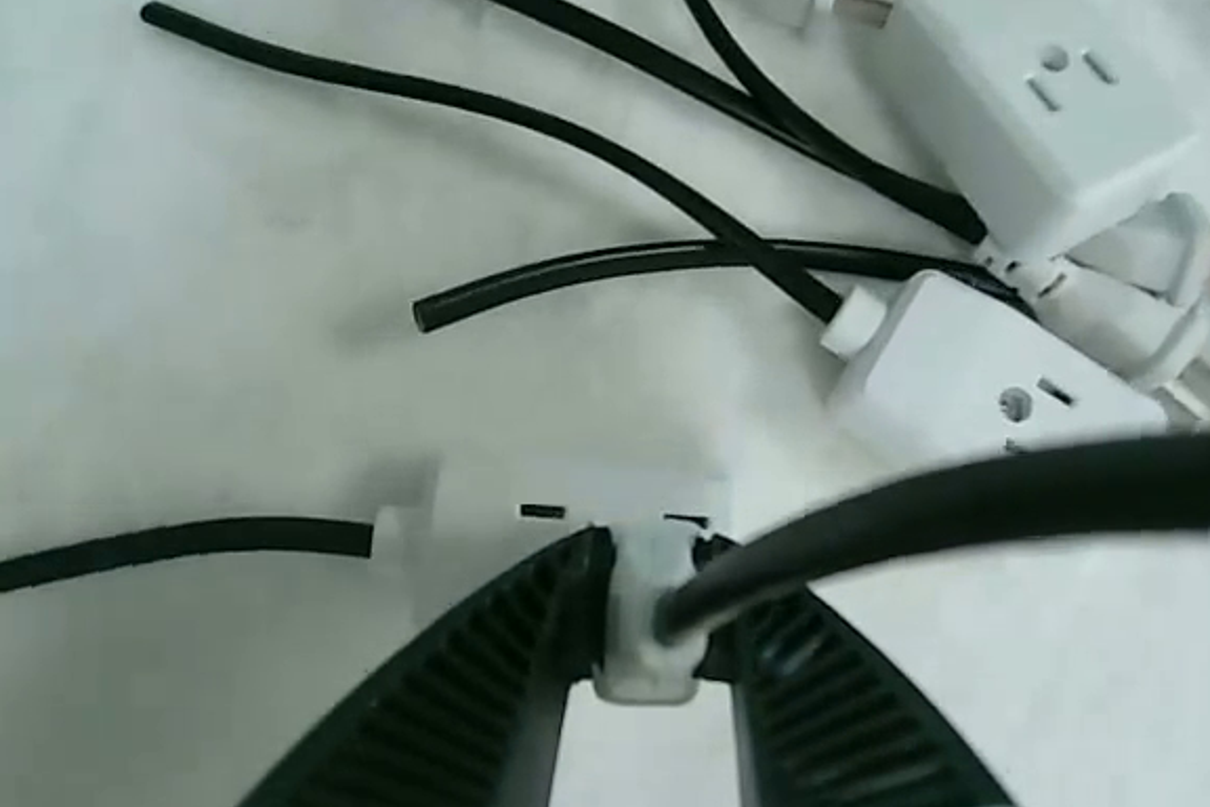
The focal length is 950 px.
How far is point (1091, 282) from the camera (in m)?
0.17
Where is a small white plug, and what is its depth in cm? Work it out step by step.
Location: (645, 639)
Endpoints: (645, 705), (667, 519)
Size in pixels = sqrt((667 - 645)^2 + (705 - 519)^2) = 187 px
Real size ≈ 2.4 cm
Depth = focal length * real size / size in pixels = 950 * 2.4 / 187 = 12.2 cm
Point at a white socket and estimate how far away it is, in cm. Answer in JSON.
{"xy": [557, 507], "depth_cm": 14.5}
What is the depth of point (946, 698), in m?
0.16
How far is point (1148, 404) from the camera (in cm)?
15.8
